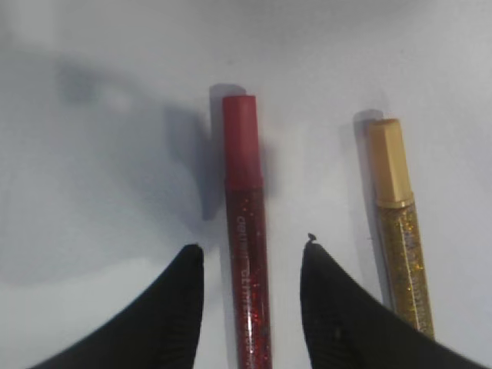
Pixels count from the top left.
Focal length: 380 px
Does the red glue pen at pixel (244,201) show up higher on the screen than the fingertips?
Yes.
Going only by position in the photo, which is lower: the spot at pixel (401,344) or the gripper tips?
In the photo, the spot at pixel (401,344) appears lower than the gripper tips.
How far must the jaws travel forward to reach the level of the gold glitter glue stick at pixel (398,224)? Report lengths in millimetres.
I'd say 27 mm.
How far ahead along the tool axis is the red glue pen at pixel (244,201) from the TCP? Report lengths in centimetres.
1.7 cm from the fingertips.
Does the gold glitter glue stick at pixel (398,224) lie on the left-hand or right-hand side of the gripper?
For the gold glitter glue stick at pixel (398,224), it's right.
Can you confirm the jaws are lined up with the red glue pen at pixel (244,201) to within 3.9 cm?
Yes.
